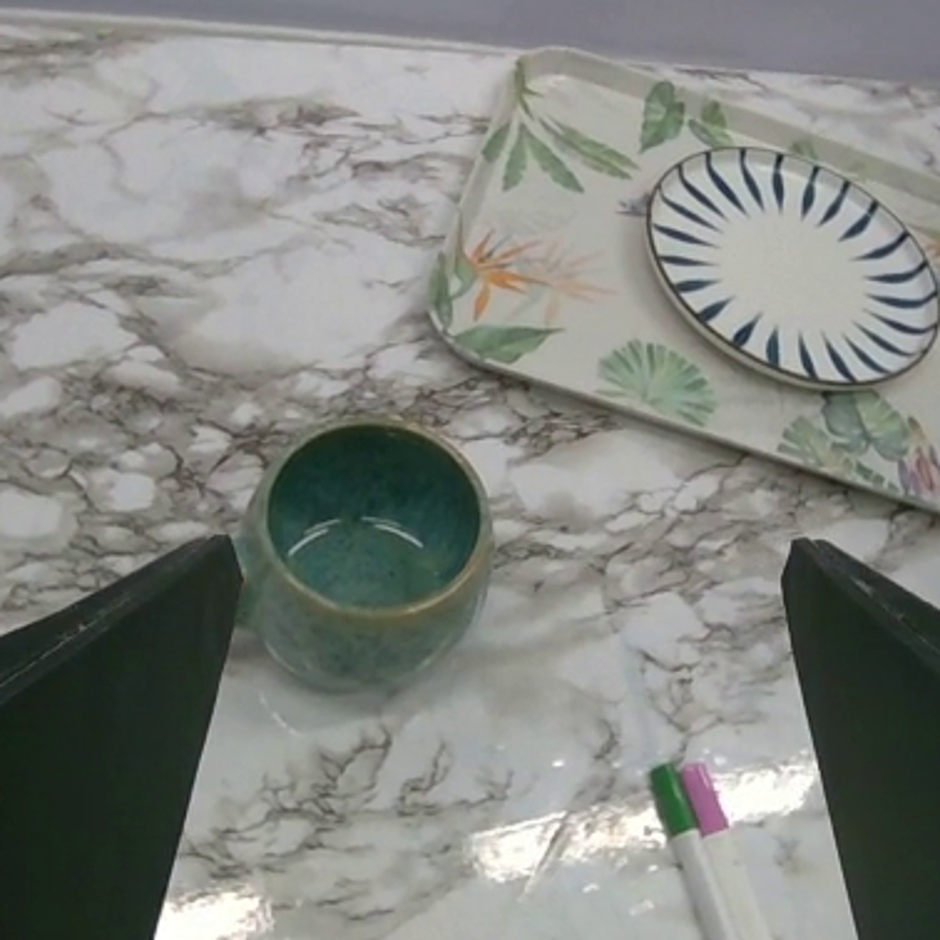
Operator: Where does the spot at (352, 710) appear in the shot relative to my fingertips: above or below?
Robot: Below
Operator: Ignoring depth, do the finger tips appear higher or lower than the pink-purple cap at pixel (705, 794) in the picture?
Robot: Higher
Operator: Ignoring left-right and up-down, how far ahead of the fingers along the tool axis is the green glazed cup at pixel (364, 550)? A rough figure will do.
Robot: Approximately 0.17 m
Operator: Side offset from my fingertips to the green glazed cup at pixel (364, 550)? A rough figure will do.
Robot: Left by 0.08 m
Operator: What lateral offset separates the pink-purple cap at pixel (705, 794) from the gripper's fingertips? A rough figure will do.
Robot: Right by 0.08 m
